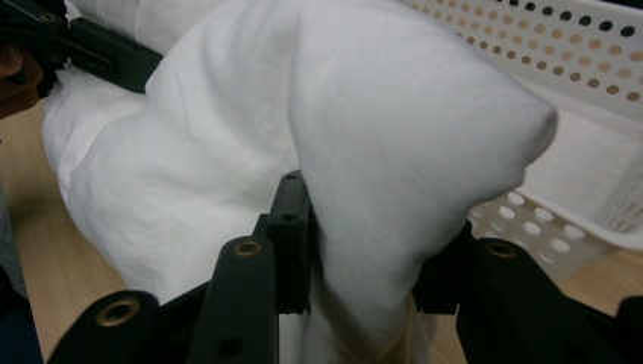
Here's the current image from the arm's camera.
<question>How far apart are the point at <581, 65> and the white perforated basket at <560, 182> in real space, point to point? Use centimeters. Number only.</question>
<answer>11.3</answer>
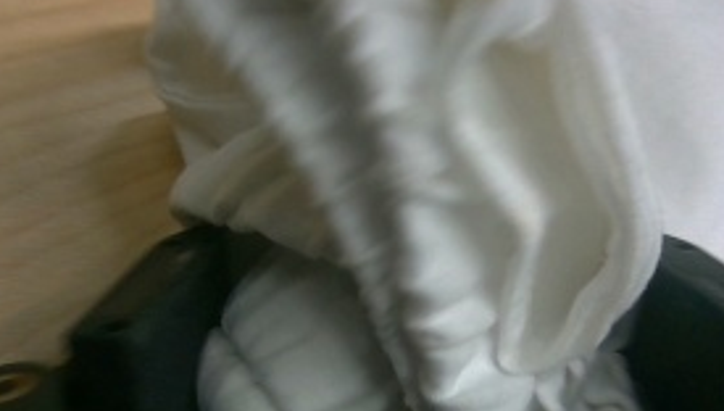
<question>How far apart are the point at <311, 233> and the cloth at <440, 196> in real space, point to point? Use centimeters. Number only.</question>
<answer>1.9</answer>
